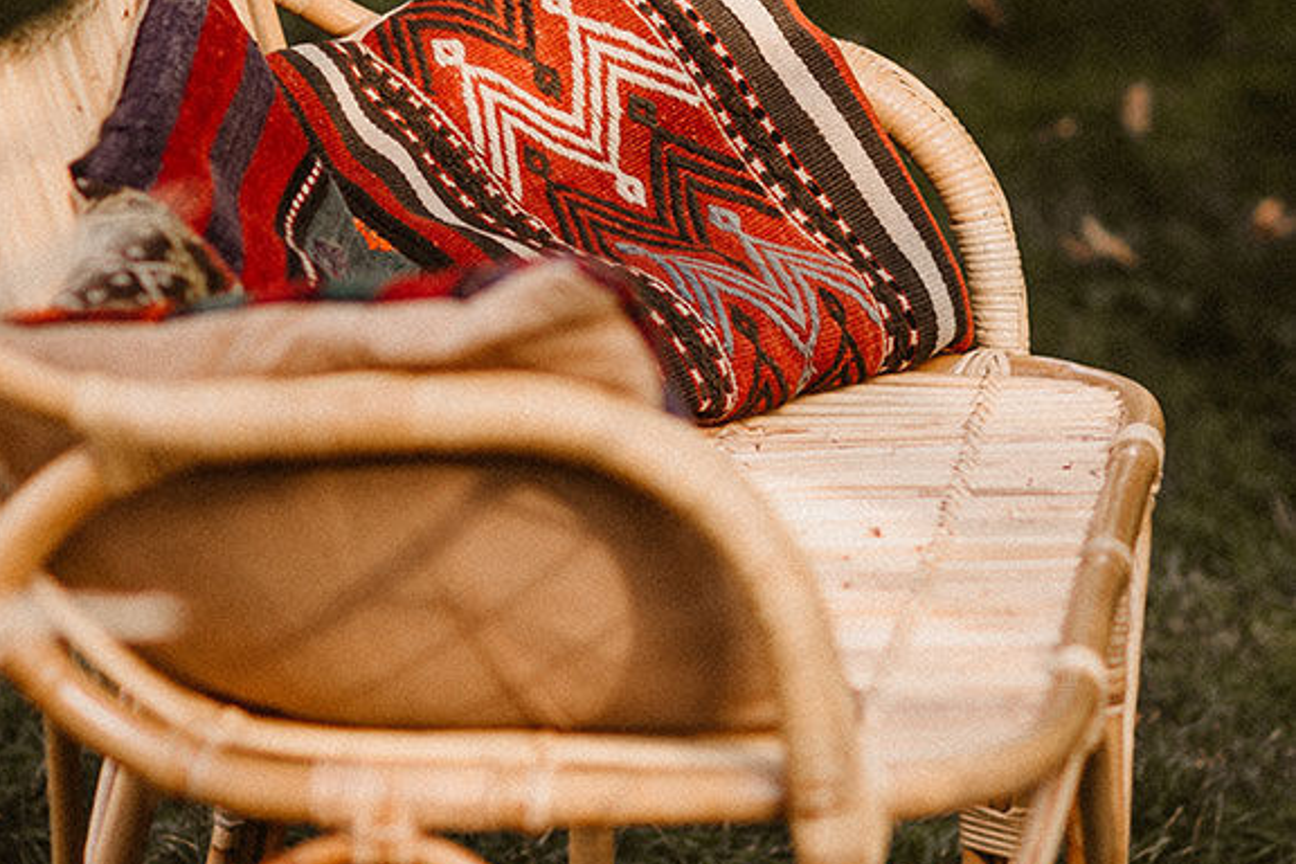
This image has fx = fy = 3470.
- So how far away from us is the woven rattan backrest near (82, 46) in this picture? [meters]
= 1.85
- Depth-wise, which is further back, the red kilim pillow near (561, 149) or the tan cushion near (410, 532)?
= red kilim pillow
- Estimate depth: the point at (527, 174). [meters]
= 2.00
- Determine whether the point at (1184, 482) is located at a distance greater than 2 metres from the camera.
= yes
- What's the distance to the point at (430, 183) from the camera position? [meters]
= 1.93
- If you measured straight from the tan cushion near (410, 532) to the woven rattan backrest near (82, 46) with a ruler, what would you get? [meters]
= 0.49
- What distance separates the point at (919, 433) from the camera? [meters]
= 1.94
